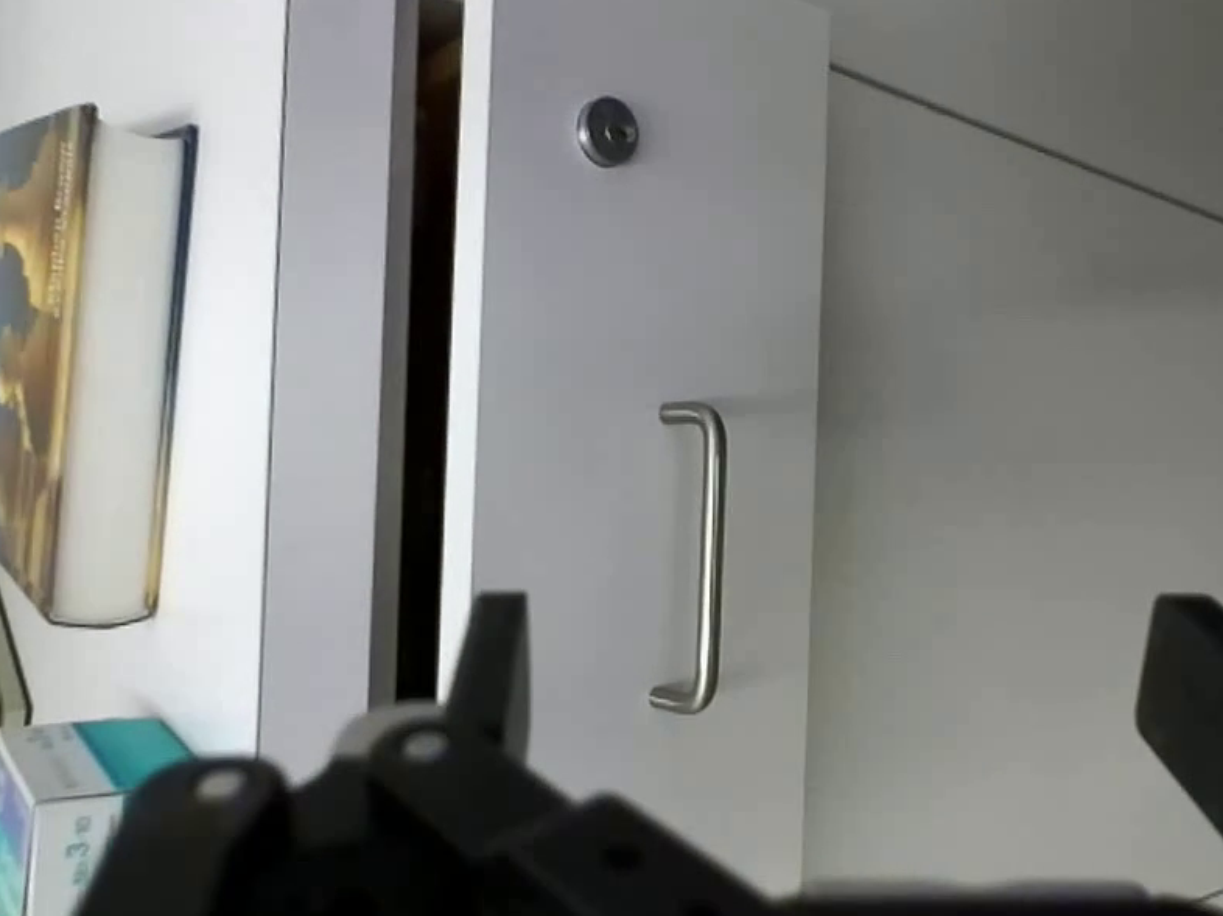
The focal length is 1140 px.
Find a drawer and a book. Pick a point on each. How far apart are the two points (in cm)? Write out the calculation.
Drawer: pixel (609, 363), depth ≈ 39.5 cm
Book: pixel (72, 363), depth ≈ 42.8 cm
Offset across the image ≈ 20.1 cm
Depth offset = 42.8 - 39.5 = 3.3 cm
Distance = √(offset across the image² + depth offset²) = √(20.1² + 3.3²) = 20.4 cm
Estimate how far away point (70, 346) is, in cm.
42.7
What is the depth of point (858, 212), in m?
0.55
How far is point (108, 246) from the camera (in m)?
0.43
